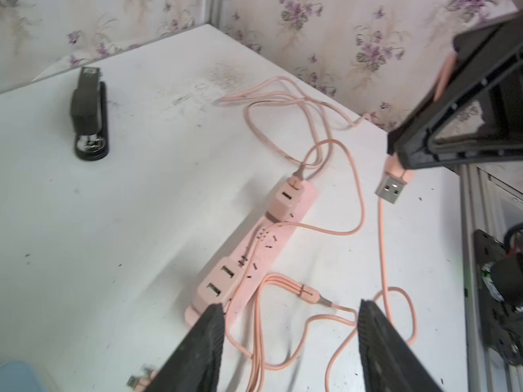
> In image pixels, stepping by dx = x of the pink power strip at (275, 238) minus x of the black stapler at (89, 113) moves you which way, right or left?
right
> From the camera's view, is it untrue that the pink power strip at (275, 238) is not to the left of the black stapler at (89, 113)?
no
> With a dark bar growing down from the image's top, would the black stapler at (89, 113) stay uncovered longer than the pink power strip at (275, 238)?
no
